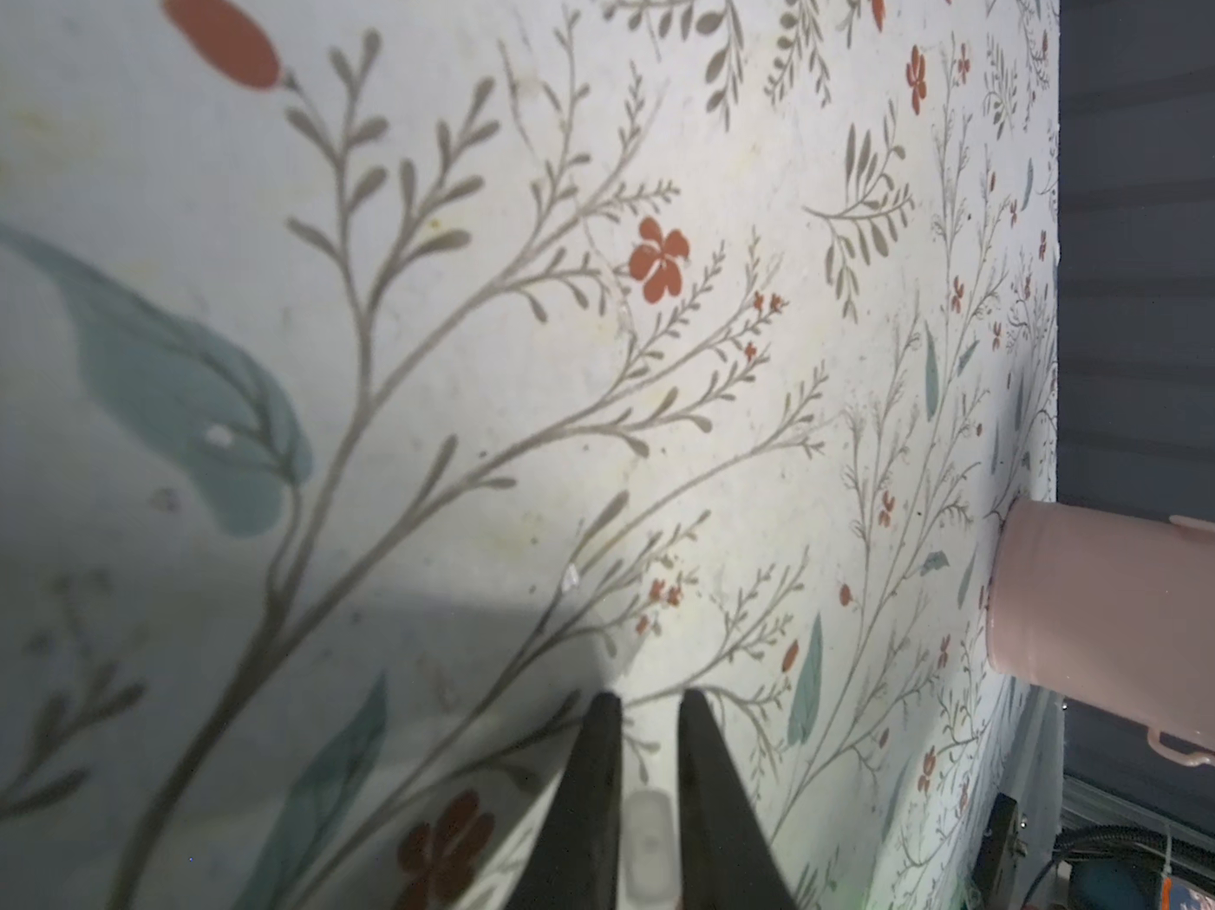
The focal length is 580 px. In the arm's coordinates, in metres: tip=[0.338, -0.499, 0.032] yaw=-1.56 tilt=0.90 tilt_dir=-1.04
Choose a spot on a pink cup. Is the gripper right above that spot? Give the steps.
Pink cup: pixel (1174, 622)
Spot straight below the gripper: (606, 698)
Error right in the image ~ 0.265 m
Error up in the image ~ -0.055 m, ignoring height (the point only appears above the landing spot because of the viewpoint)
Image right, in the arm's axes = (cos(yaw), sin(yaw)) = (cos(-1.56), sin(-1.56)) = (0.011, -1.000)
Image up, in the arm's axes = (-sin(yaw), cos(yaw)) = (1.000, 0.011)
Move = error right * image right + error up * image up = 0.265 * (0.011, -1.000) + (-0.055) * (1.000, 0.011) = (-0.052, -0.266) m
Goal = tip + move = (0.338, -0.499) + (-0.052, -0.266) = (0.286, -0.765) m
Distance to move = sqrt((-0.052)**2 + (-0.266)**2) = 0.271 m
Lined up (within 0.02 m)? 0.271 >= 0.02, so no
